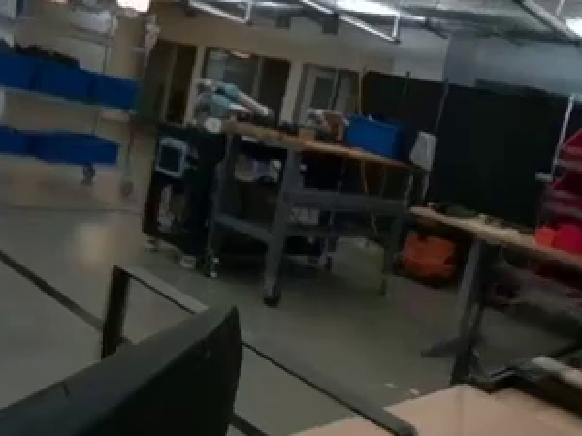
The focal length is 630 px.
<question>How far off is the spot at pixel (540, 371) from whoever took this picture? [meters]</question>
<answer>0.805</answer>
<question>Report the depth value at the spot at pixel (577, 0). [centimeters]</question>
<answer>383.4</answer>
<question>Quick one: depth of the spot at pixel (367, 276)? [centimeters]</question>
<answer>450.7</answer>
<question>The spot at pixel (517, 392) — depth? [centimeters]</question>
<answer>75.3</answer>
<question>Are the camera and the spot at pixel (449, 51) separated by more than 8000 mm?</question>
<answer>no</answer>
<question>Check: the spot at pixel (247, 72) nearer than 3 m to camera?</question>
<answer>no</answer>
